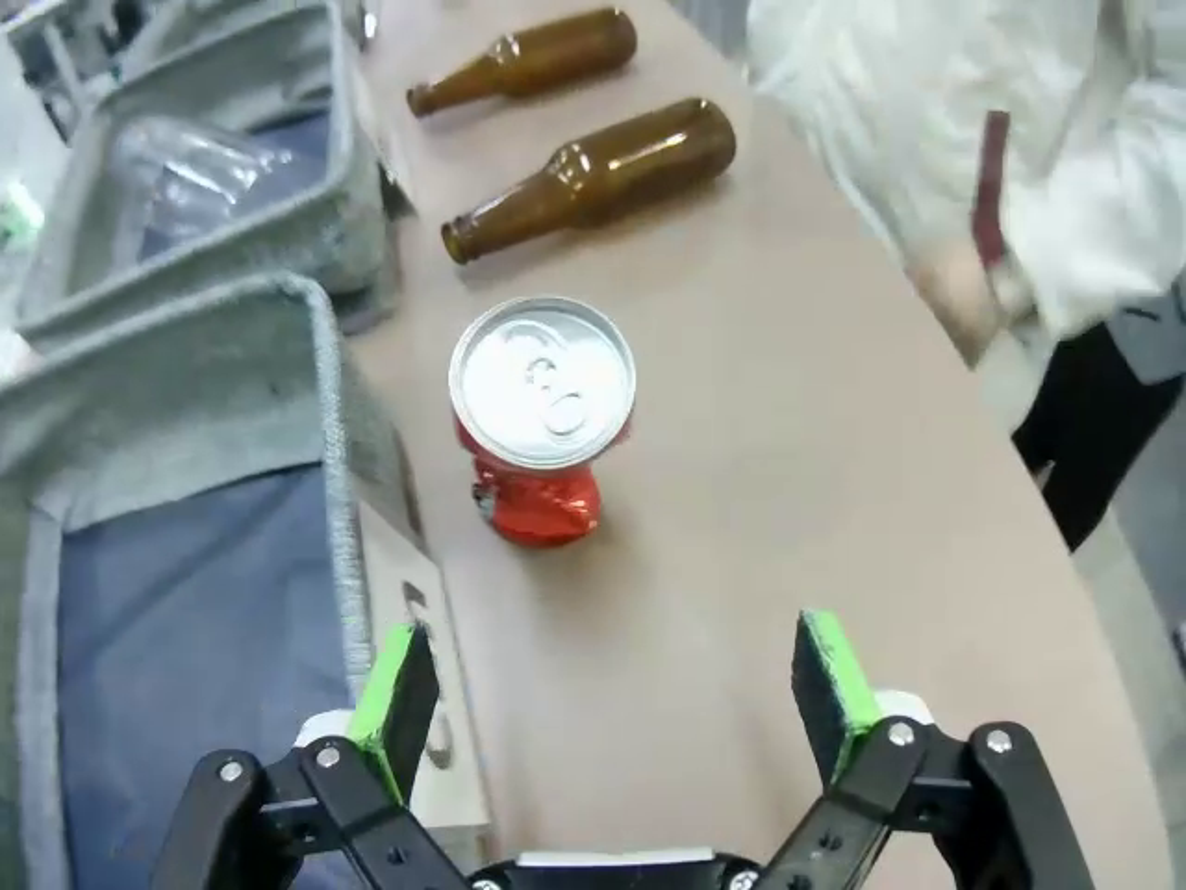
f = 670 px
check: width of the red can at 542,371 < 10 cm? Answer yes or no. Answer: yes
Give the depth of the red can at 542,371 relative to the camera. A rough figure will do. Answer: The depth is 19 cm.
